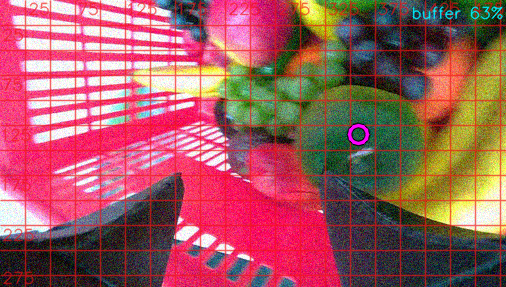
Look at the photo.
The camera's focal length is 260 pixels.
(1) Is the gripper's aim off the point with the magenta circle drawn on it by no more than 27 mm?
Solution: no
